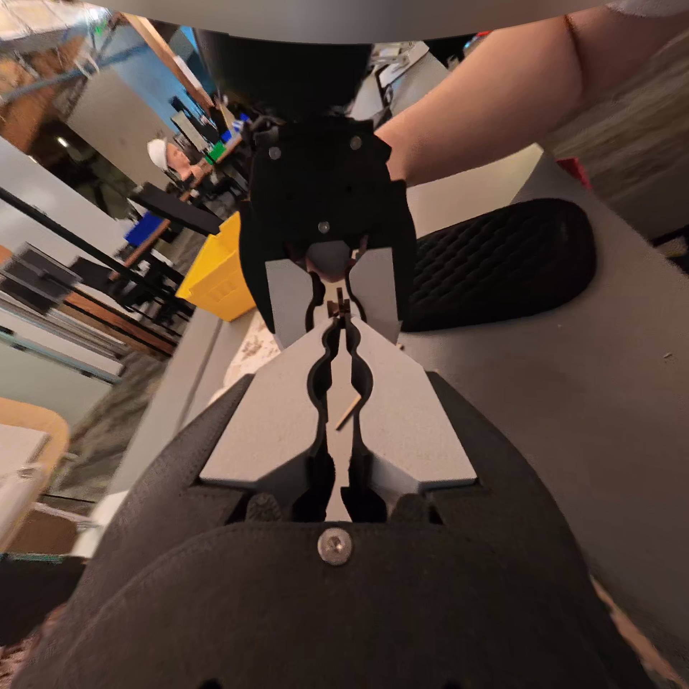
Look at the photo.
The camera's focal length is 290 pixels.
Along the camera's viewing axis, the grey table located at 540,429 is 0.2 m out.
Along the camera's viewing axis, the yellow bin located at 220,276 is 0.5 m out.
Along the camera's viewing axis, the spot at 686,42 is 1.2 m out.
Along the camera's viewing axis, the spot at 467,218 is 0.3 m out.
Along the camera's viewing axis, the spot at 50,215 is 4.2 m out.
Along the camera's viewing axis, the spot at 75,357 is 3.4 m out.
